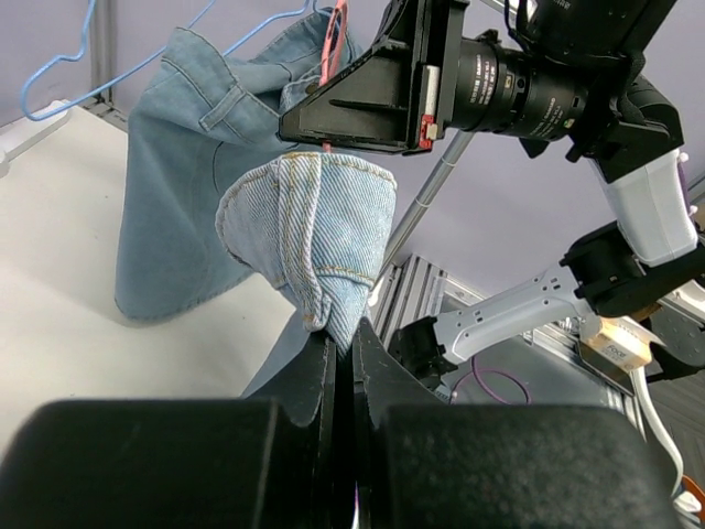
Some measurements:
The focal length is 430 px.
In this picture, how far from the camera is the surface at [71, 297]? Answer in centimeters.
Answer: 59.1 cm
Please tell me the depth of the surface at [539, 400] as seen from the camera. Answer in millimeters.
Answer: 830 mm
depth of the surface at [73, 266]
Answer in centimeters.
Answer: 61.8 cm
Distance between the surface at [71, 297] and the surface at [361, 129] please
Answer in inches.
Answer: 20.6 in
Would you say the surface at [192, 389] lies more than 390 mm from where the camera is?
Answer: yes
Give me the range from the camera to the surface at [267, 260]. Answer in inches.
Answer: 5.3 in
